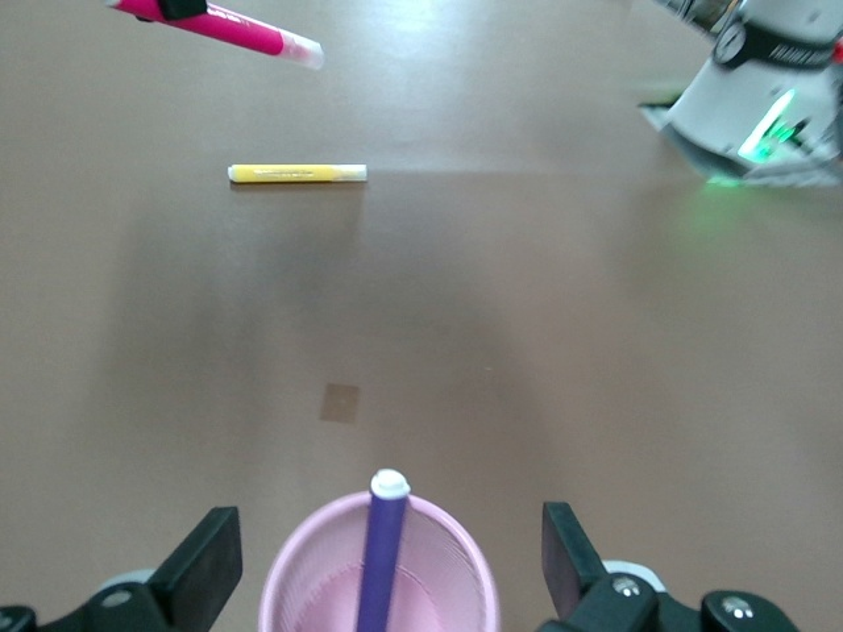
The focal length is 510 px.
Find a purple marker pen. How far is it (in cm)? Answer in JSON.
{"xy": [383, 551], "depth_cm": 17.9}
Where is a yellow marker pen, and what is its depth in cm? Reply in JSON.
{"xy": [297, 173], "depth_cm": 50.5}
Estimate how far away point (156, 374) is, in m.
0.349
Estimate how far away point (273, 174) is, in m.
0.498
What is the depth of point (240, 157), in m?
0.524
